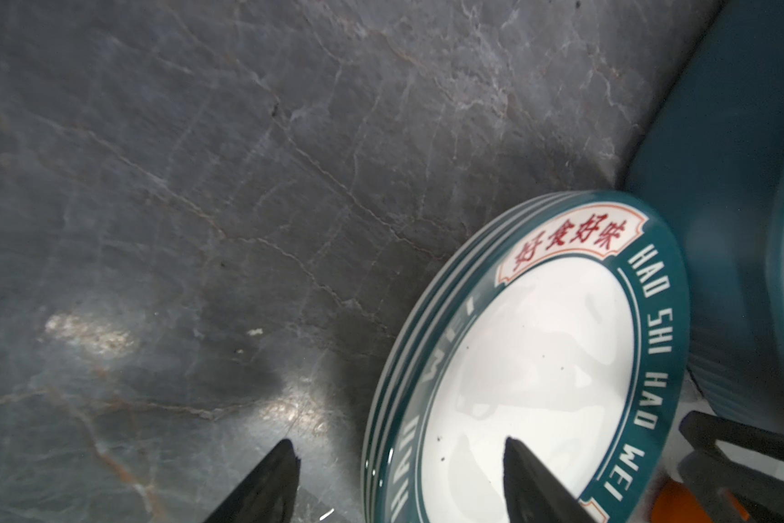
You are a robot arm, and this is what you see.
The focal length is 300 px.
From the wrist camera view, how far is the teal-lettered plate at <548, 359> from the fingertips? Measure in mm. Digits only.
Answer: 93
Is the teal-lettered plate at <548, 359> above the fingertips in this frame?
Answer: yes
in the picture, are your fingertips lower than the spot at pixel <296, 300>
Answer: yes
